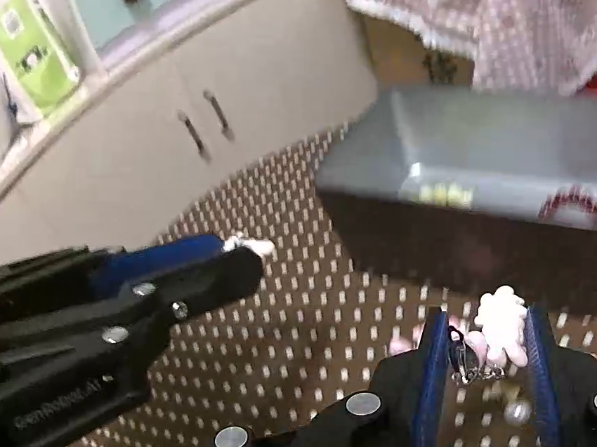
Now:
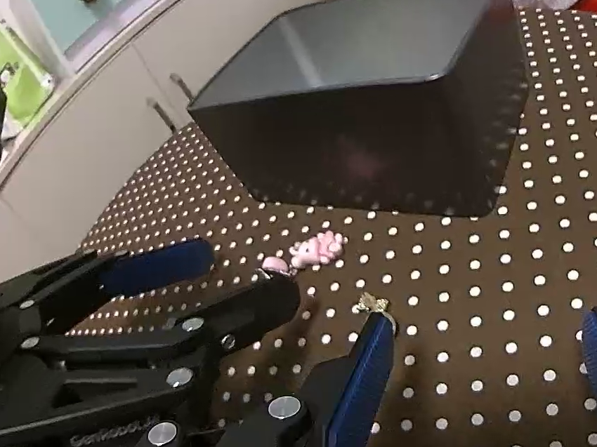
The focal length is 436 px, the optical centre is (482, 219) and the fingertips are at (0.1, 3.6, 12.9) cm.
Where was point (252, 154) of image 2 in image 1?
[366, 230]
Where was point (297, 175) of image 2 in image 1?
[409, 254]
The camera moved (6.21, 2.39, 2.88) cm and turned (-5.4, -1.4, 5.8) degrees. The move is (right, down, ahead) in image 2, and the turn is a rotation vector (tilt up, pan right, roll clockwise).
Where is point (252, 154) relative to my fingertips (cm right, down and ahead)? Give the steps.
In image 1: (366, 230)
Lens distortion: too large to triangulate
Depth by eye ≈ 18.6 cm
Right of the camera ≈ -11.0 cm
Down from the camera ≈ -3.1 cm
From the fingertips = (right, down, depth) - fingertips = (-11.0, -3.1, 18.6) - (0.1, 3.6, 12.9) = (-11.1, -6.7, 5.7) cm
Would closing now pinch that exact spot? no
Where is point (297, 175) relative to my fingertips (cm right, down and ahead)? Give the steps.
In image 1: (409, 254)
Lens distortion: too large to triangulate
Depth by eye ≈ 19.0 cm
Right of the camera ≈ -8.6 cm
Down from the camera ≈ -2.1 cm
From the fingertips = (right, down, depth) - fingertips = (-8.6, -2.1, 19.0) - (0.1, 3.6, 12.9) = (-8.7, -5.7, 6.1) cm
Would closing now pinch that exact spot? no
